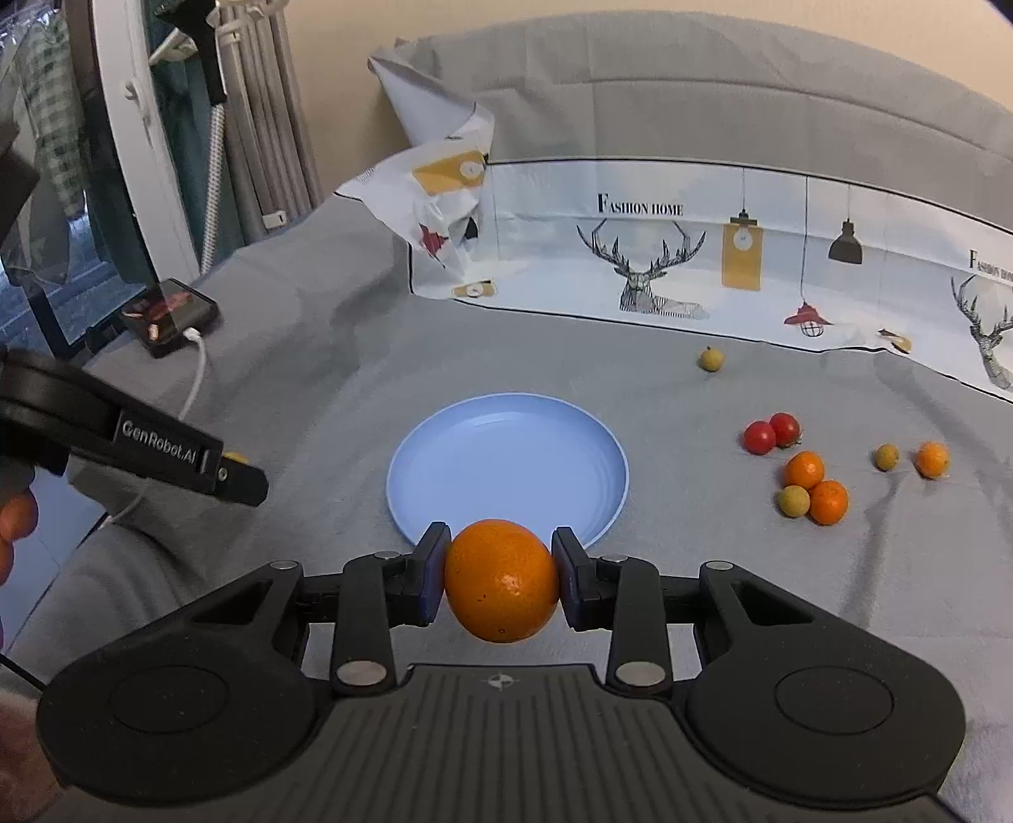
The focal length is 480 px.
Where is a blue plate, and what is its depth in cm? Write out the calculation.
Position in the image: (532, 461)
Edges: (390, 466), (628, 471)
Span in the image = sqrt((628 - 390)^2 + (471 - 466)^2) = 238 px
Actual span: about 19.7 cm
Depth = focal length * actual span / span in the image = 480 * 19.7 / 238 = 39.7 cm
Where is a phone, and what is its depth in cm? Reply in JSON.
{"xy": [170, 307], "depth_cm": 36.4}
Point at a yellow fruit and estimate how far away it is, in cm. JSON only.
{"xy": [792, 498], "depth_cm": 33.4}
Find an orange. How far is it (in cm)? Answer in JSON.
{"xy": [501, 581], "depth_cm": 11.2}
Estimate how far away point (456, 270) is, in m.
0.70
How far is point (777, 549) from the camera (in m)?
0.32
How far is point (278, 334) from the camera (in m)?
0.41
